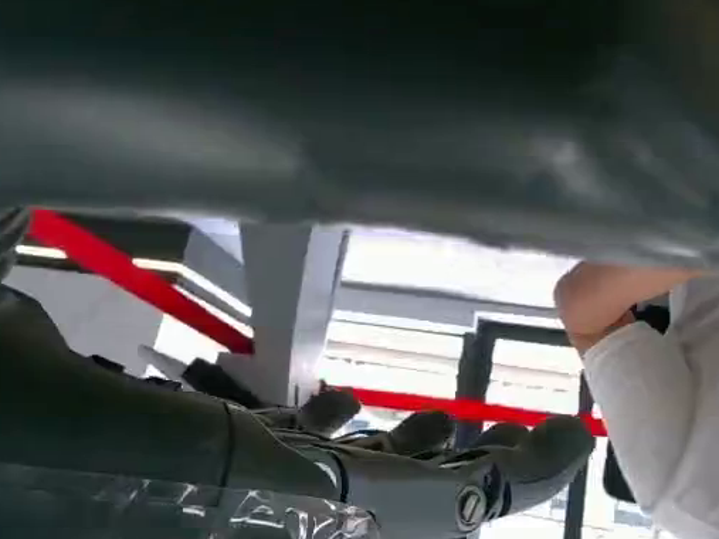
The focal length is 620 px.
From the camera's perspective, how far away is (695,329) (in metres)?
0.804

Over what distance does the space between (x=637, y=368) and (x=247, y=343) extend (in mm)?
766

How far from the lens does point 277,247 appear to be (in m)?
1.293

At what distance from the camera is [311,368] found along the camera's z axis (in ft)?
4.398

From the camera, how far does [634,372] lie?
0.761 meters

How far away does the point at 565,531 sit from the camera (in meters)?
3.060

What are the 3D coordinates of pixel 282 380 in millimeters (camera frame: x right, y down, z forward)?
(-143, 214, 1192)

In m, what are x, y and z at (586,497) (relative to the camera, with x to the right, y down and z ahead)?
(1.204, 1.209, 3.113)

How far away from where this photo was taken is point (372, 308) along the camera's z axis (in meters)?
3.497

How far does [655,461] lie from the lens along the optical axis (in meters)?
0.734

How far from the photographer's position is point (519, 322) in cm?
348.5

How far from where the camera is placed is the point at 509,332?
350.5 cm

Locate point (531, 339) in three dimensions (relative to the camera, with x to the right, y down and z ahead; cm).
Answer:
(100.1, 40.9, 347.9)
